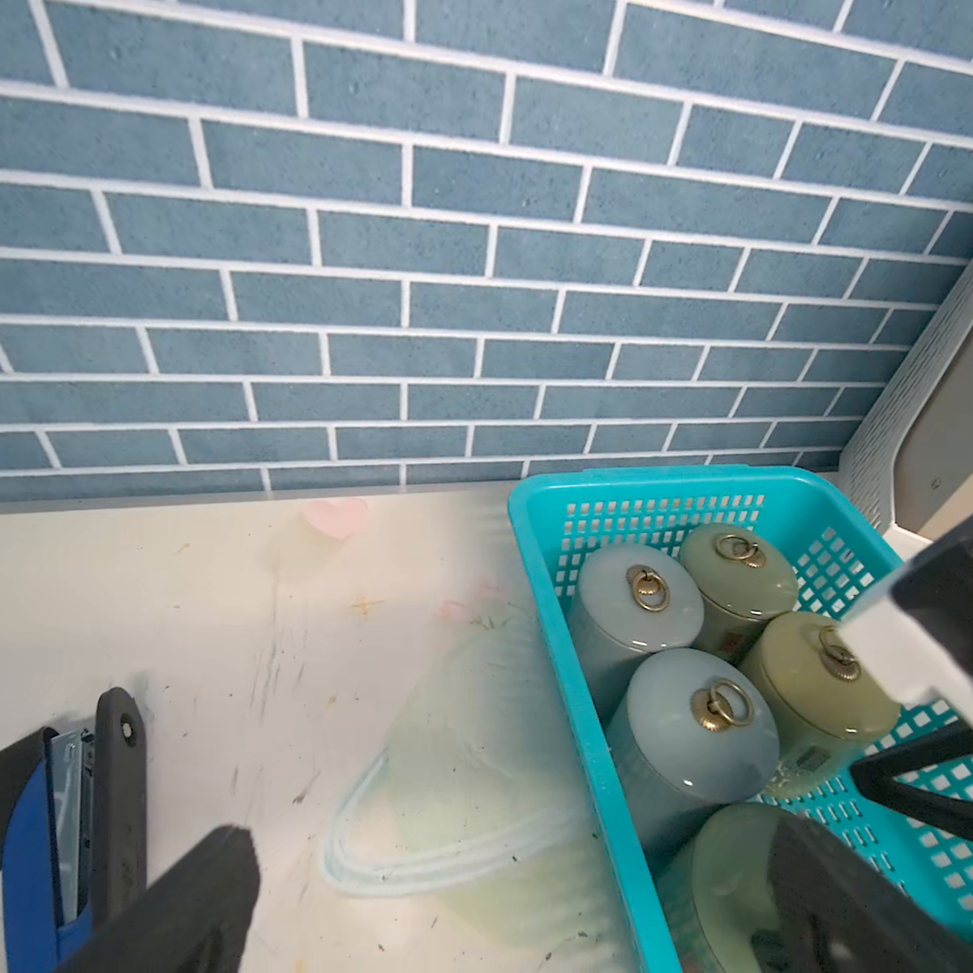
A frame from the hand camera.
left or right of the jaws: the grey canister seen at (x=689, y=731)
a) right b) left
a) right
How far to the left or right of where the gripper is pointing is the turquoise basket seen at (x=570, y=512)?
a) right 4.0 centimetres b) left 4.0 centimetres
a) right 4.0 centimetres
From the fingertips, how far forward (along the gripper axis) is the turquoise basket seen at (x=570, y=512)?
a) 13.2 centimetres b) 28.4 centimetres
b) 28.4 centimetres
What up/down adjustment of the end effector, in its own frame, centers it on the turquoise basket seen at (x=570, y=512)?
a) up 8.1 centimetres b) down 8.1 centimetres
b) down 8.1 centimetres
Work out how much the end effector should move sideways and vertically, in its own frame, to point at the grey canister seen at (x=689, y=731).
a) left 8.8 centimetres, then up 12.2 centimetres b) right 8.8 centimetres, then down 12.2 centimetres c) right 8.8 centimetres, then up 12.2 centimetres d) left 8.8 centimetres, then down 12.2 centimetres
b) right 8.8 centimetres, then down 12.2 centimetres
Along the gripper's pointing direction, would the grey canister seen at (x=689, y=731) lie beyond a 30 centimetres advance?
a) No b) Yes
a) No
